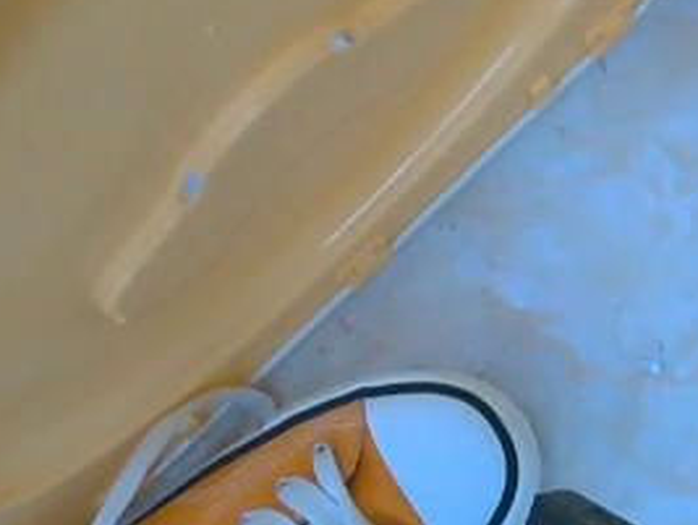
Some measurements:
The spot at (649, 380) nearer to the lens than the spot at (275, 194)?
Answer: No
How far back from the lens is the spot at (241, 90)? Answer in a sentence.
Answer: The estimated depth of the spot at (241, 90) from the camera is 26.7 cm.
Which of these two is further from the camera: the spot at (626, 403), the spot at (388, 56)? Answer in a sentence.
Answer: Looking at the spot at (626, 403) and the spot at (388, 56), the one further back is the spot at (626, 403).
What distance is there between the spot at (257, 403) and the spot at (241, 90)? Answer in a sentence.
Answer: Between the spot at (257, 403) and the spot at (241, 90), the distance is 15.4 cm.
